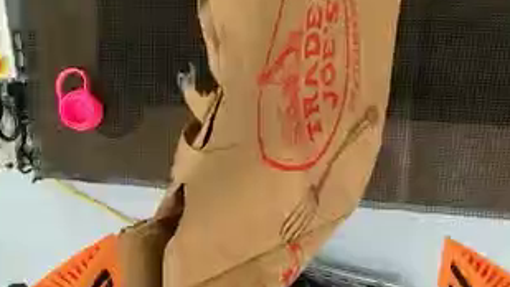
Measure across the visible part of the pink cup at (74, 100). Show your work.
Real size ≈ 8.6 cm
Edge pixels: (61, 73), (89, 129)
Size in the image = √((89 − 61)² + (129 − 73)²) = 63 px
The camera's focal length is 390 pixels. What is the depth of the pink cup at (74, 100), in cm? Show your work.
Depth = focal length × real size / size in the image = 390 × 8.6 / 63 = 53.2 cm
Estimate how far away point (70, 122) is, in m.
0.527
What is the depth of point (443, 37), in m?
0.475
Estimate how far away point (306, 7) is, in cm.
31.2
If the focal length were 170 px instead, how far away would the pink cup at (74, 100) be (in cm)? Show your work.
Depth = focal length × real size / size in the image = 170 × 8.6 / 63 = 23.2 cm
